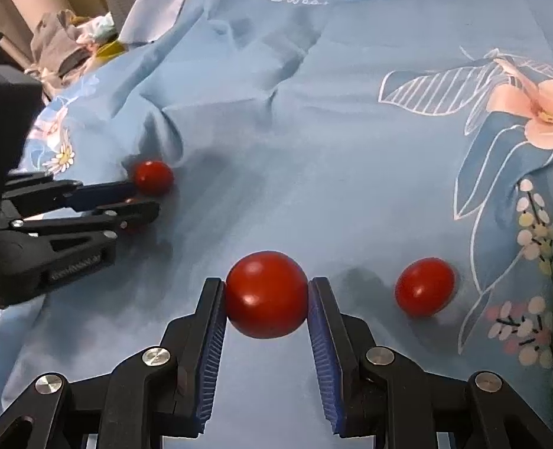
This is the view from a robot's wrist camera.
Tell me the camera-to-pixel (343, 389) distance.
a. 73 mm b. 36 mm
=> a.
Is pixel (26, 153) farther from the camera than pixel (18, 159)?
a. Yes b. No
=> a.
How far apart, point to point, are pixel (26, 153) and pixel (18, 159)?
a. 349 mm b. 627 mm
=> a.
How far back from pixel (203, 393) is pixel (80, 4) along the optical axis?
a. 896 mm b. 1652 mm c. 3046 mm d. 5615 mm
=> a.
